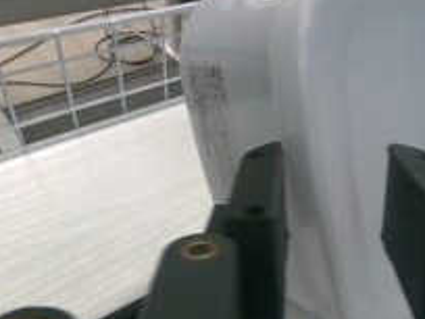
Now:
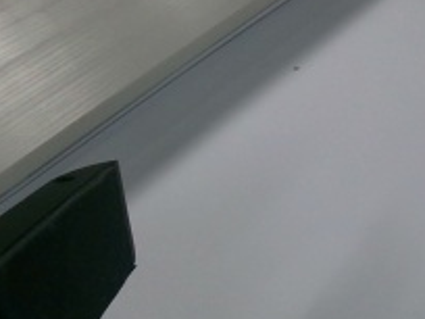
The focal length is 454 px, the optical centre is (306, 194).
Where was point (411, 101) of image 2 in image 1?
out of view
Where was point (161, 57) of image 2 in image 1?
out of view
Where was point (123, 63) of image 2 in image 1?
out of view
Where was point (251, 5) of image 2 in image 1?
out of view
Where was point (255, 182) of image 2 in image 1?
out of view
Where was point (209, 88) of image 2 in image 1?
out of view
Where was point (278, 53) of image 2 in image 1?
out of view
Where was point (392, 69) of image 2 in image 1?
out of view
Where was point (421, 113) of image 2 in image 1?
out of view
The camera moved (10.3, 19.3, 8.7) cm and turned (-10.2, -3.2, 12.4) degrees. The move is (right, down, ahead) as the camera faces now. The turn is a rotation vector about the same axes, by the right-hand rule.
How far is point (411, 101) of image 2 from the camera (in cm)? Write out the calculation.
Same point in image 1: out of view, so can't triangulate
Depth by eye ≈ 22.8 cm
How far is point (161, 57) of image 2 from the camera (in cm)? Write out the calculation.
Same point in image 1: out of view, so can't triangulate
Depth by eye ≈ 23.1 cm
